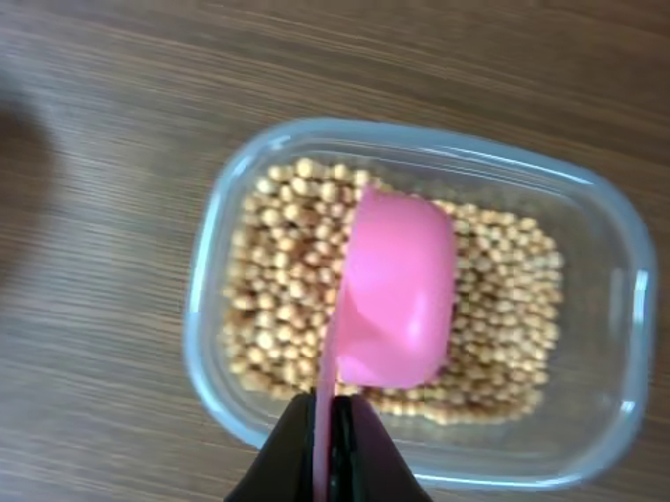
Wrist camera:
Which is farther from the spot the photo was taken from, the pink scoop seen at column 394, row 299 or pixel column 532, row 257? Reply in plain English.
The more distant is pixel column 532, row 257.
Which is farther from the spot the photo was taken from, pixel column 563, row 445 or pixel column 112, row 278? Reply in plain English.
The more distant is pixel column 112, row 278.
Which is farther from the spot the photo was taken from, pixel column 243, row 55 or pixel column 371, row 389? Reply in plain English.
The more distant is pixel column 243, row 55.
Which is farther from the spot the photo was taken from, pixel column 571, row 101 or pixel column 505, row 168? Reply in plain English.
The more distant is pixel column 571, row 101.
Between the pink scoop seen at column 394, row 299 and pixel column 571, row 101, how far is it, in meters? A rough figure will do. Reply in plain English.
About 0.17 m.
